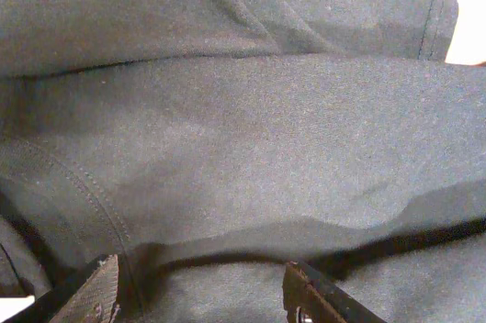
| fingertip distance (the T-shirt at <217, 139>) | 0.084 metres |
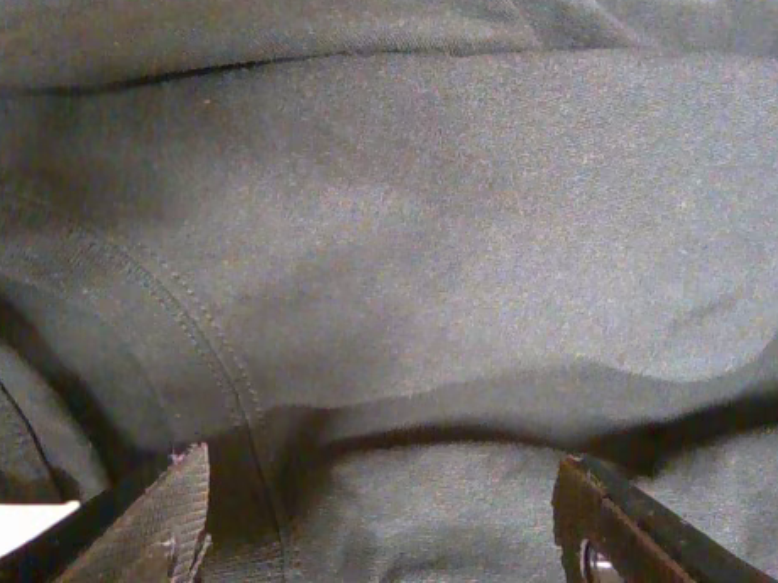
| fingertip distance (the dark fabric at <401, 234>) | 0.079 metres |
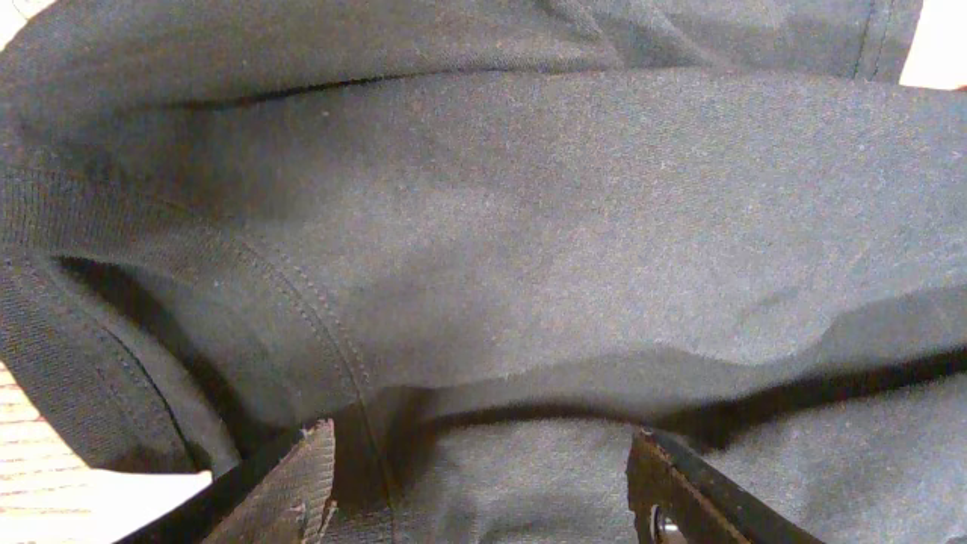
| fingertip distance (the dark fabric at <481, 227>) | 0.080 metres |
